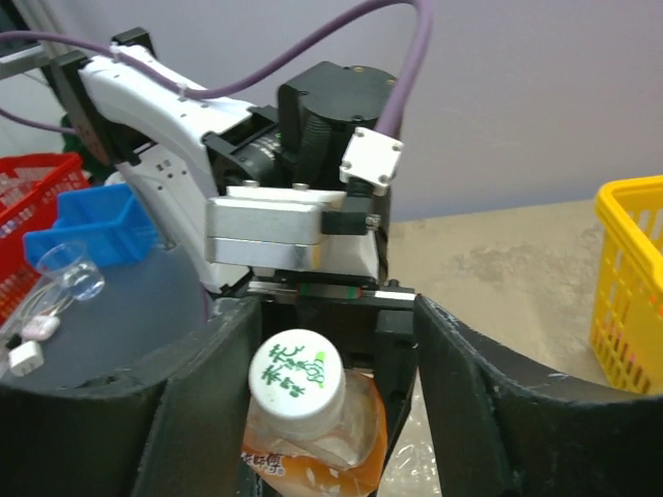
the yellow basket at pixel (627, 320) horizontal side vs hand - right
the yellow basket at pixel (627, 320) ahead of fingertips along the tool axis - 5.1 in
range to the bottle at pixel (316, 424) from gripper tips - 1.7 in
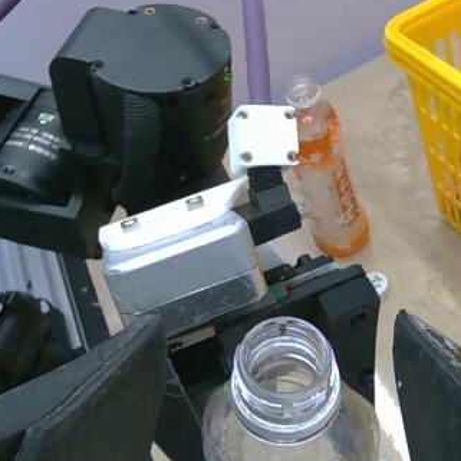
the bottle at pixel (338, 220) horizontal side vs hand - right
the bottle at pixel (338, 220) ahead of fingertips along the tool axis - 12.6 in
